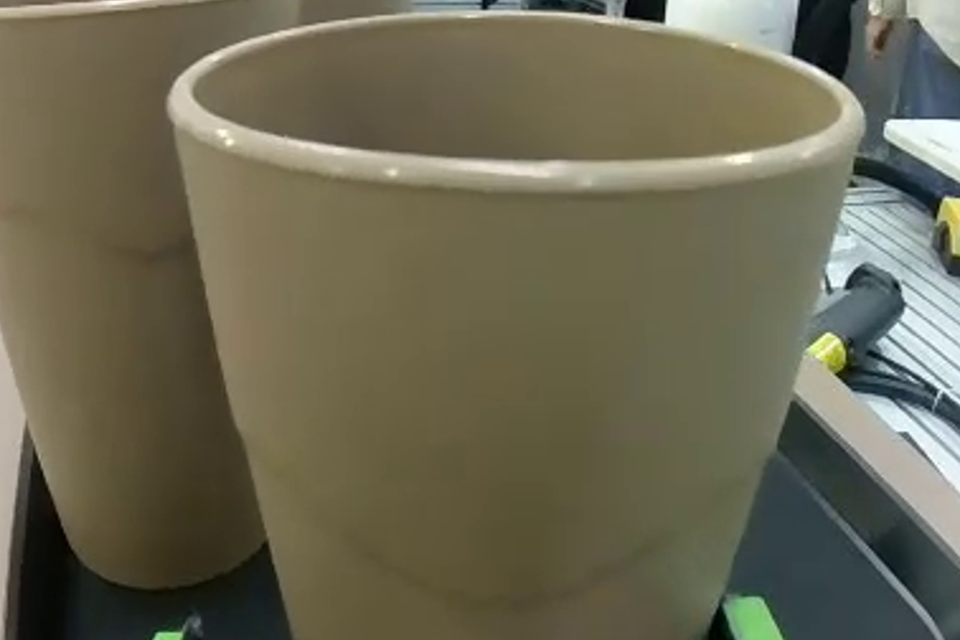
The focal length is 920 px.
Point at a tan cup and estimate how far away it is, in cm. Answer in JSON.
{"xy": [509, 308], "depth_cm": 8.1}
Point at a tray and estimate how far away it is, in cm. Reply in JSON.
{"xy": [887, 623], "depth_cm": 23.9}
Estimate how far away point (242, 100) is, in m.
0.119
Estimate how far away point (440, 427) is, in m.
0.090
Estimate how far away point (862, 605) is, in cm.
24.5
